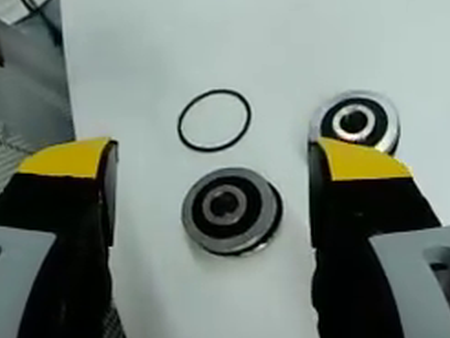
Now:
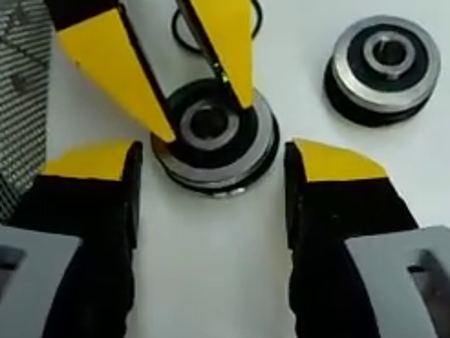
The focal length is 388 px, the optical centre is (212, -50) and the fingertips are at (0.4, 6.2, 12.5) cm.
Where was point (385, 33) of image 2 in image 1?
[348, 108]
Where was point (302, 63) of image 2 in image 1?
[289, 138]
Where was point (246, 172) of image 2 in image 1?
[261, 232]
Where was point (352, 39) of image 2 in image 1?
[322, 117]
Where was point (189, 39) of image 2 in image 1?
[197, 141]
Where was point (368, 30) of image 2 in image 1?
[335, 107]
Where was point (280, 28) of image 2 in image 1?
[267, 114]
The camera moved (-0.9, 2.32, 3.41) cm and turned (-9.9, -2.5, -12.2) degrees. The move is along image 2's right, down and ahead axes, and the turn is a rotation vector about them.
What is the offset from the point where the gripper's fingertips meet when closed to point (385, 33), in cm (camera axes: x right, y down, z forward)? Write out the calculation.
In image 1: (348, 108)
Lens distortion: large, but it mostly cancels out here
With the camera's turn undone = (348, 108) rotated by (9.9, 2.5, 12.2) degrees = (330, 62)
Shift in x = 330 - 385 = -55 px
Pixels from centre = 330 - 212 = 118 px
Depth = (focal length × move right - pixels from centre × move ahead) / shift = (388 × (-0.9) - 118 × 3.41) / (-55) = (-349.2 - 402.38) / (-55) = -751.58 / (-55) = 13.7 cm
Right of the camera ≈ 6.6 cm
Down from the camera ≈ 3.2 cm
Offset = (right, down, depth) - fingertips = (6.6, 3.2, 13.7) - (0.4, 6.2, 12.5) = (6.2, -3.0, 1.2) cm
Between the fingers? no
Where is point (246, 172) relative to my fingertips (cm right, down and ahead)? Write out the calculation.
In image 1: (261, 232)
Lens distortion: too large to triangulate
Depth by eye ≈ 10.6 cm
Right of the camera ≈ 1.0 cm
Down from the camera ≈ 6.9 cm
Offset = (right, down, depth) - fingertips = (1.0, 6.9, 10.6) - (0.4, 6.2, 12.5) = (0.6, 0.7, -1.9) cm
Between the fingers? yes
